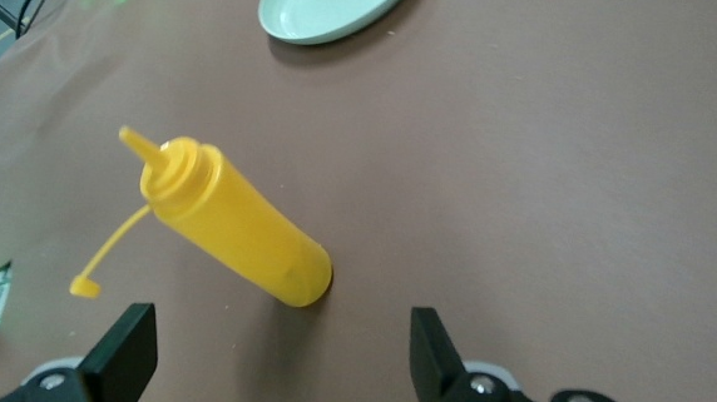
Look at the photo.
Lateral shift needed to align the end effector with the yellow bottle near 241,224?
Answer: 3.1 centimetres left
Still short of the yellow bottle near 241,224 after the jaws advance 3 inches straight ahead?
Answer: Yep
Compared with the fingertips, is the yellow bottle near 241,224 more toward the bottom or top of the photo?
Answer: Top
